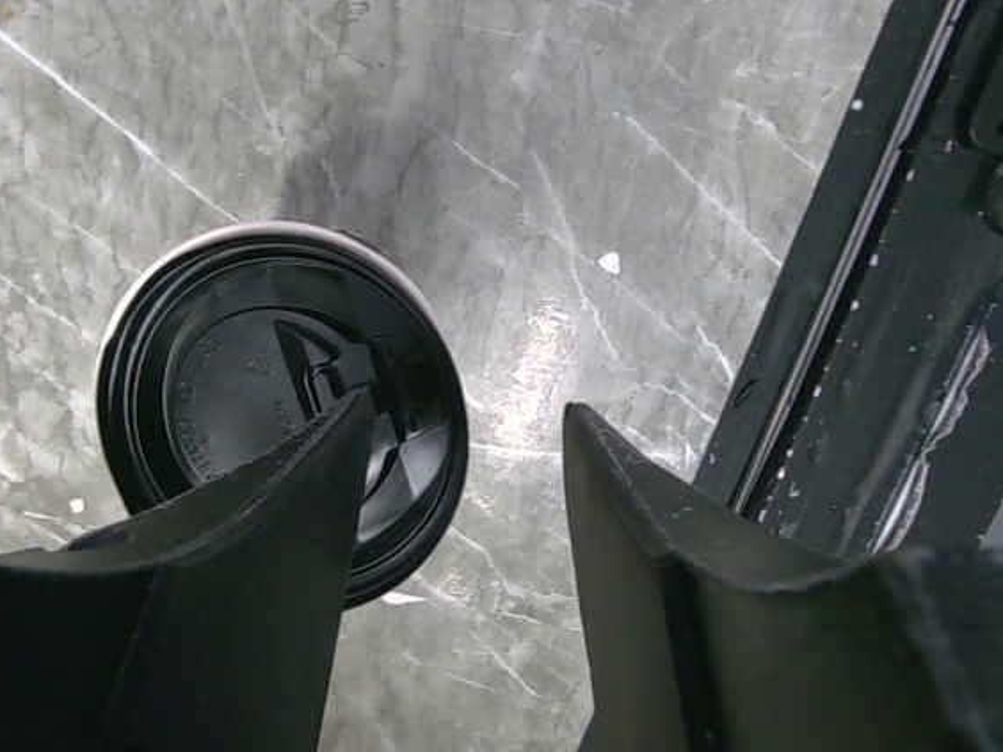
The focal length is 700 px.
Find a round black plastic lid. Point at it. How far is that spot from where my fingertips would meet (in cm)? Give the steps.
Where the fingertips would meet: pixel (464, 412), depth: about 14.9 cm
Round black plastic lid: pixel (274, 317), depth: about 17.1 cm
Ahead = object depth - fingertip depth = 17.1 - 14.9 = 2.2 cm
Right of the fingertips: about -4.7 cm
Down from the fingertips: about -2.1 cm
Distance = sqrt(ahead^2 + right^2 + down^2) = sqrt(2.2^2 + (-4.7)^2 + (-2.1)^2) = 5.6 cm
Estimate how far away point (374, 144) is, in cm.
26.5
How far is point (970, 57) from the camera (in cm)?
28.1
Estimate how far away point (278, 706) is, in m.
0.088
